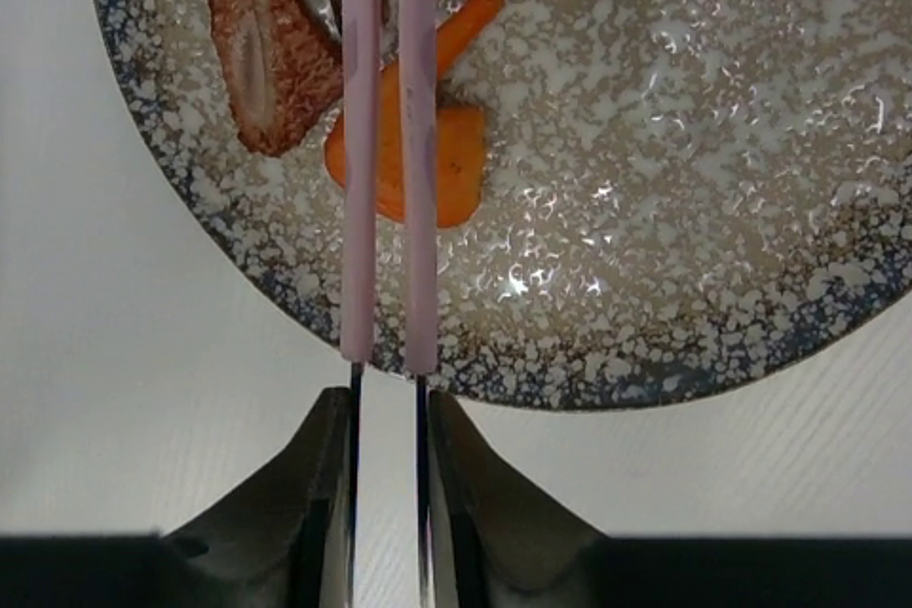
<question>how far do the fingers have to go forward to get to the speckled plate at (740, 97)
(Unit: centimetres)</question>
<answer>It's 10.1 centimetres.</answer>
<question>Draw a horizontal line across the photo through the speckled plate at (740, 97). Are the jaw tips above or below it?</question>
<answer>In the photo, the jaw tips are below the speckled plate at (740, 97).</answer>
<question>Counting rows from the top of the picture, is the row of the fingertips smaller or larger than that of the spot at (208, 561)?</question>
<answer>The row number is smaller for the fingertips.</answer>
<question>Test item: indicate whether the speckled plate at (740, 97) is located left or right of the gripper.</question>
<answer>Confirmed: right.</answer>
